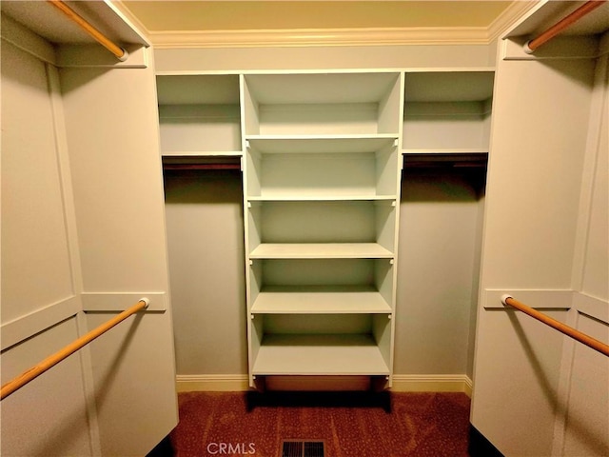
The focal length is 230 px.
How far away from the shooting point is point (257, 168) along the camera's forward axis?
5.15 ft

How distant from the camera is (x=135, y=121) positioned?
1115 mm

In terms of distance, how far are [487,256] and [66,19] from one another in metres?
2.14

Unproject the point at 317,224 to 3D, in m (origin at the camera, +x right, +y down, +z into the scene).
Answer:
(0.10, -0.03, 1.72)

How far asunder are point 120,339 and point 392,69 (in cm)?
204

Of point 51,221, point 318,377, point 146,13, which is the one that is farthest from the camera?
point 318,377

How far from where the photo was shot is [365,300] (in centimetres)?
155

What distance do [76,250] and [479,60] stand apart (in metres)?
2.64

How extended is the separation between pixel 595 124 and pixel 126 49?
2194mm

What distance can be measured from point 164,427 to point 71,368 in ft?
1.84

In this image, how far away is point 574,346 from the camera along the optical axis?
1.13 metres

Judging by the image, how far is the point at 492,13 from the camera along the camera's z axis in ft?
4.54

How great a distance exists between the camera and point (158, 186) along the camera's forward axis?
1158 millimetres

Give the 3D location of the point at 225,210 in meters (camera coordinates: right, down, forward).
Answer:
(-0.58, -0.13, 1.70)

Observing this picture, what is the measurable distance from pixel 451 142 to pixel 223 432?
2503 millimetres

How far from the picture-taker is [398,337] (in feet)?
5.90

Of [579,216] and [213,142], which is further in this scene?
[213,142]

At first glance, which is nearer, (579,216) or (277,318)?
(579,216)

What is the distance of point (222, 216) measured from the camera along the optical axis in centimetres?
171

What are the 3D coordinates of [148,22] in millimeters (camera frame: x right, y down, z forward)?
(-965, -1278, 1441)

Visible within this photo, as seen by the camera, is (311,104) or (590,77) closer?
(590,77)

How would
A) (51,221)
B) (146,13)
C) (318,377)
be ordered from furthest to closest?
(318,377)
(146,13)
(51,221)

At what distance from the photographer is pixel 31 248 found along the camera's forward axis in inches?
38.7
